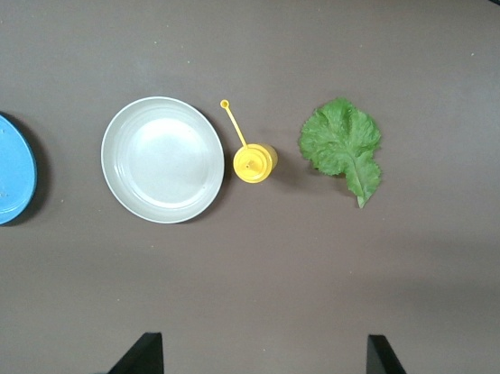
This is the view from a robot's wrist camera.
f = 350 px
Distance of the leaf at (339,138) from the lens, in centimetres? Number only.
53.9
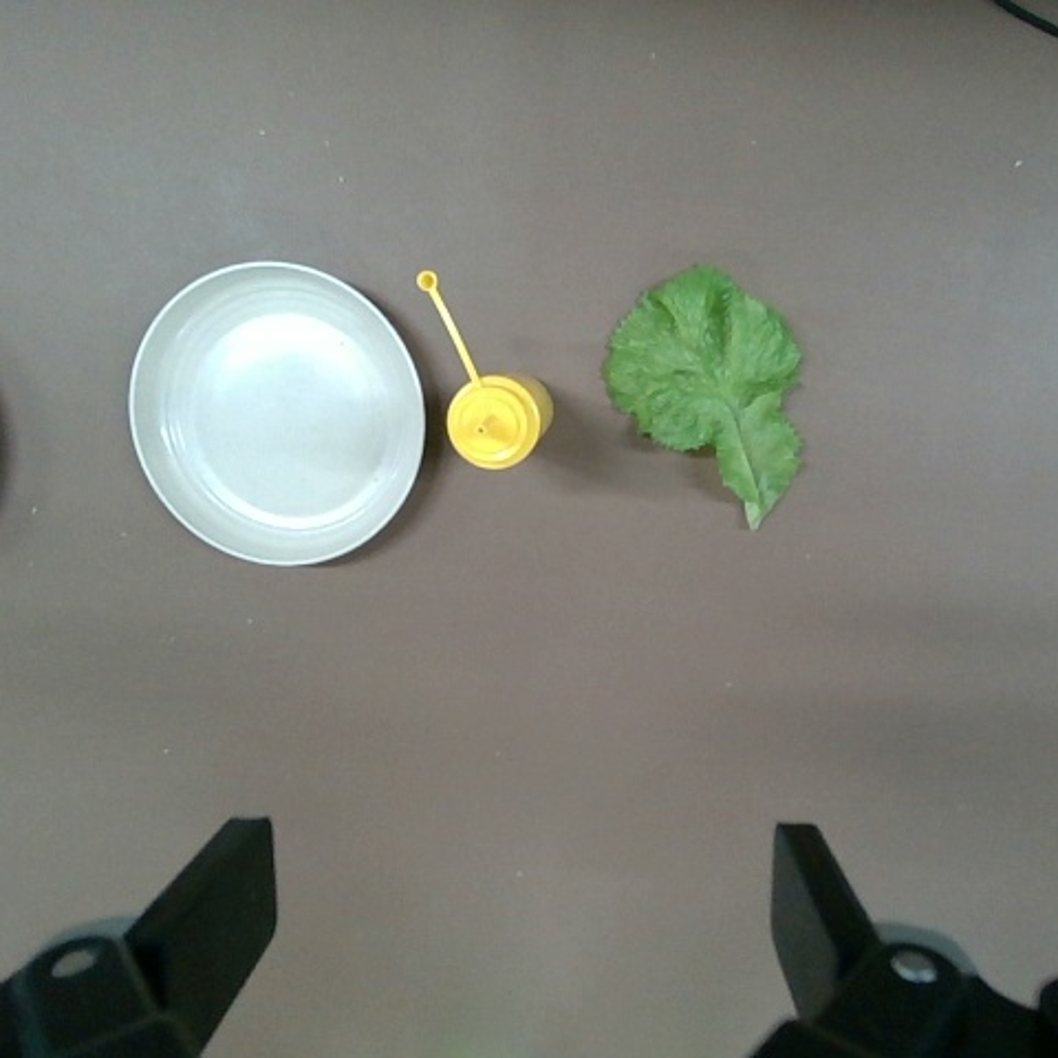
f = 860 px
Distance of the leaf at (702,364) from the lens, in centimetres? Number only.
55.0
